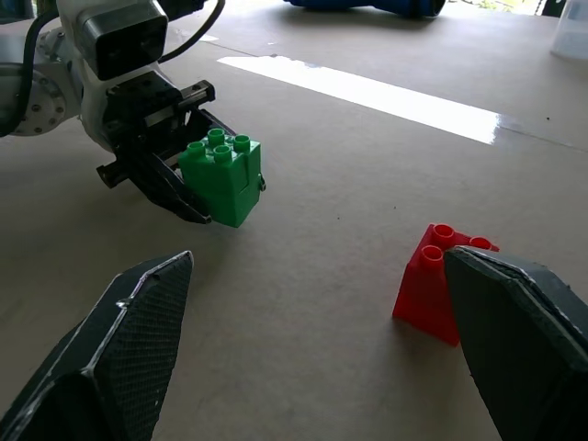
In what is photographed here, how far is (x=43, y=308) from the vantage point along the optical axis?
181 millimetres

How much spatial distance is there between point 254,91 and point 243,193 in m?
0.20

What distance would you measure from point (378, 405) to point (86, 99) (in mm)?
231

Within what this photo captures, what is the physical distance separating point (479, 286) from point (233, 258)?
14.4cm

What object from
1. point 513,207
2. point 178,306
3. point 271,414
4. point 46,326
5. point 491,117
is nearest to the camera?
point 178,306

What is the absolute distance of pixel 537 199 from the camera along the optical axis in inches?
9.05

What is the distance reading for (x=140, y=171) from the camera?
21.2 centimetres

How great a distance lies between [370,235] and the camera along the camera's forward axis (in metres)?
0.21

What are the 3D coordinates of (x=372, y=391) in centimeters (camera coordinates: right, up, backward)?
(3.4, -7.0, -14.6)

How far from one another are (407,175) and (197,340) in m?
0.18

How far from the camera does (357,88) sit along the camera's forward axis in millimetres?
367

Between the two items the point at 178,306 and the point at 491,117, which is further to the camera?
the point at 491,117

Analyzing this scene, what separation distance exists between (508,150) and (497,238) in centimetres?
10.5

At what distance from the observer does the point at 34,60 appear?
239 mm

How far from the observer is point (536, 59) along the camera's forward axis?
0.42 metres

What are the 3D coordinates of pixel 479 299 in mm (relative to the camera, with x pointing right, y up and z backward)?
(42, -18, -80)

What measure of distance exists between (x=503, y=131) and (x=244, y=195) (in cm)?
22.9

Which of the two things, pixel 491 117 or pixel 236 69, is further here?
pixel 236 69

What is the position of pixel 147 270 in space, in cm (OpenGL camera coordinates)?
(-3.1, -1.1, -7.9)

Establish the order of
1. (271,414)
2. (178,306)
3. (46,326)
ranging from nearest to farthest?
(178,306) → (271,414) → (46,326)

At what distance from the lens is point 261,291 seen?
18.6 centimetres

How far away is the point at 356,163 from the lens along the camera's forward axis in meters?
0.27

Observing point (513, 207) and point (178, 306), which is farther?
point (513, 207)
